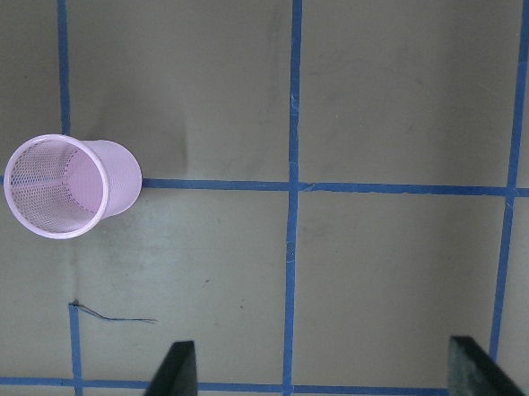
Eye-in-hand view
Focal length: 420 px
the cup left/right from fingers:
Left by 9.9 inches
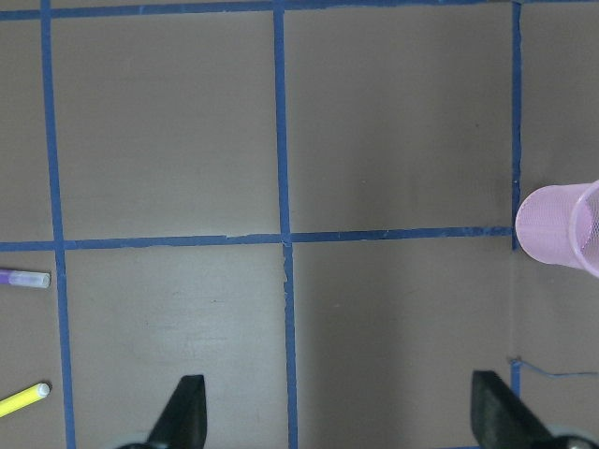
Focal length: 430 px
the cup left/right from fingers:
Right by 8.3 inches
